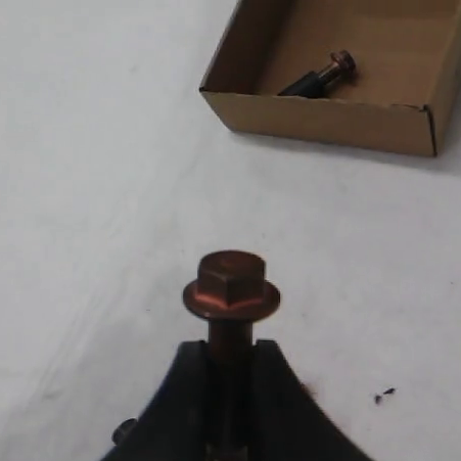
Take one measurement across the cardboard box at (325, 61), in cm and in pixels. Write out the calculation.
Real size ≈ 15.4 cm
Opposite edges: (217, 47), (460, 79)
Apparent size = sqrt((460 - 217)^2 + (79 - 47)^2) = 245 px
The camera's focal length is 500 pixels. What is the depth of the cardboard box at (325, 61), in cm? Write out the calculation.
Distance = focal length * real size / apparent size = 500 * 15.4 / 245 = 31.4 cm
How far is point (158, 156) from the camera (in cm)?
39.5
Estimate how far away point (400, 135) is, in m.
0.293
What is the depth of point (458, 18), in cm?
27.4
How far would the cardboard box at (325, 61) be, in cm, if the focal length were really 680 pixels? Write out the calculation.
Distance = focal length * real size / apparent size = 680 * 15.4 / 245 = 42.7 cm
